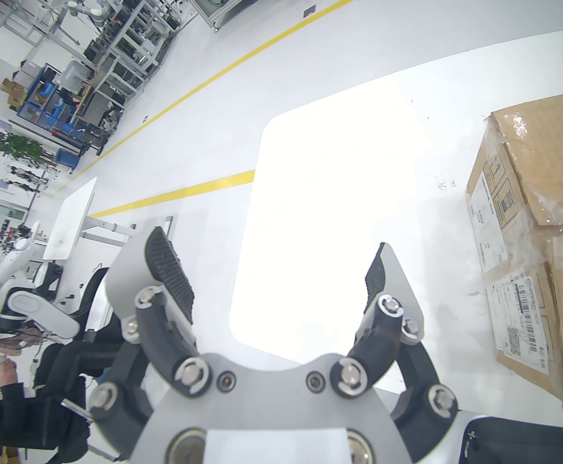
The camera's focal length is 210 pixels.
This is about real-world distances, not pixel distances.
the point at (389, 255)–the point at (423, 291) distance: 26.2 cm.
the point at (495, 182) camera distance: 19.4 cm.
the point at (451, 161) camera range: 32.7 cm.
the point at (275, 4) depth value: 200.2 cm.
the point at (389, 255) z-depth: 10.9 cm.
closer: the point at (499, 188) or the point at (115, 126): The point at (499, 188).
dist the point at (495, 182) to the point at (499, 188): 0.9 cm.
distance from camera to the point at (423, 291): 30.2 cm.
